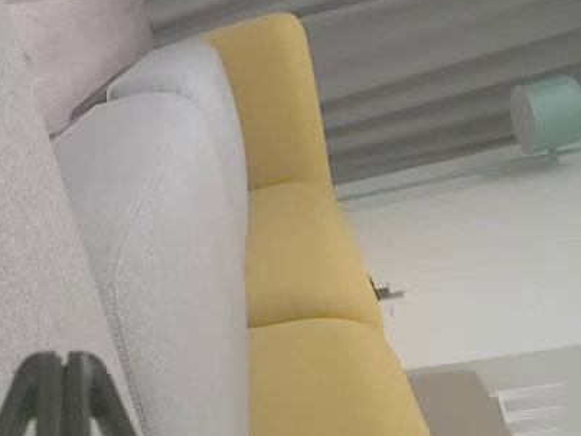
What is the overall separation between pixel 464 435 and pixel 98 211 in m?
1.339

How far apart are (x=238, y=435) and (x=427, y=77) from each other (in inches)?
121.00

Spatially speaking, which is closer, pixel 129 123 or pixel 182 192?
pixel 182 192

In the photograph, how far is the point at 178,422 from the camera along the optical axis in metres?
0.673

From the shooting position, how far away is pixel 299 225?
2.408 meters

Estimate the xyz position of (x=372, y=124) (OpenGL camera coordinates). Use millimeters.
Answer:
(373, 450, -3884)

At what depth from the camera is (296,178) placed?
9.645ft

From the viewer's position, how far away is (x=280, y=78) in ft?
9.472

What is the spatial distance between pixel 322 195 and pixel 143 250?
2.063 m

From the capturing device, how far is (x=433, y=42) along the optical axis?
3782mm

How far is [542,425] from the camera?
2055mm

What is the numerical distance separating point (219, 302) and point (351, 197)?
275.1 cm

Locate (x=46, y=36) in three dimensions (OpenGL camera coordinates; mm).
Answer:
(-576, 448, -1690)

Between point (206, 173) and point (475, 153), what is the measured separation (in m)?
2.869

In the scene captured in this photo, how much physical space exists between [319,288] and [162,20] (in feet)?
7.122

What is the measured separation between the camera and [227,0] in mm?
3617

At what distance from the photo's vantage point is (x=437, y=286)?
8.463 ft

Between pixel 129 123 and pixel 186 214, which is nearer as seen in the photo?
pixel 186 214

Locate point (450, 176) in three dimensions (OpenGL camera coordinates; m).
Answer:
(0.704, 0.175, -3.713)

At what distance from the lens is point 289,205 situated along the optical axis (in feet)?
8.702
